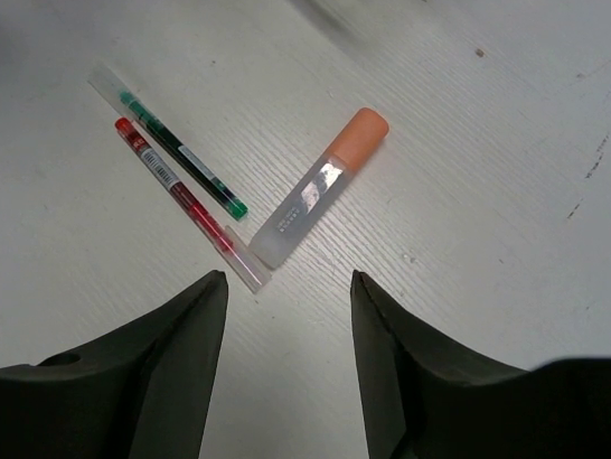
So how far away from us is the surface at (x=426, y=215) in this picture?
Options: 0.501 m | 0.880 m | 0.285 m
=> 0.285 m
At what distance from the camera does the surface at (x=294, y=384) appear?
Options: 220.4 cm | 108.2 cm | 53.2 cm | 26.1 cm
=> 26.1 cm
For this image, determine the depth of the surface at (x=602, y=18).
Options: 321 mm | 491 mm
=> 321 mm
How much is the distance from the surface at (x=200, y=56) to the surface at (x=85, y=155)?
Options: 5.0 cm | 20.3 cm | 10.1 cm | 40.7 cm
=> 10.1 cm
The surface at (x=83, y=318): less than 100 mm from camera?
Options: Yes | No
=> No
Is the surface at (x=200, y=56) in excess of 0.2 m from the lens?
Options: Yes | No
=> Yes
